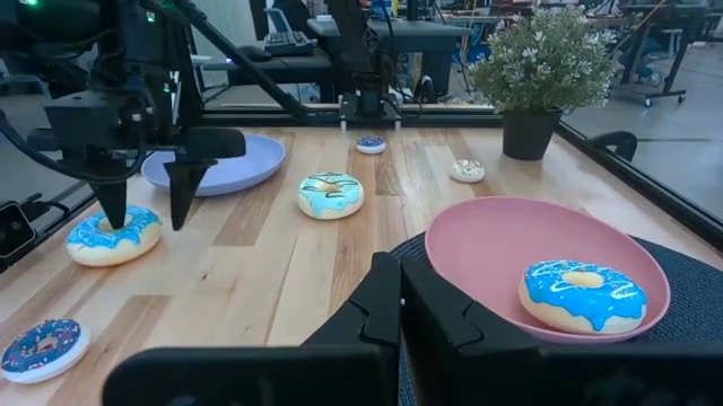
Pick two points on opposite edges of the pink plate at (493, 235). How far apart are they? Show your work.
Physical size ≈ 18.7 cm
Edges: (445, 210), (652, 325)
Apparent size = √((652 − 445)² + (325 − 210)²) = 237 px
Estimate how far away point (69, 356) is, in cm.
24.6
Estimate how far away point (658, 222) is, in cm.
42.5
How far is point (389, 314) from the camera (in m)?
0.069
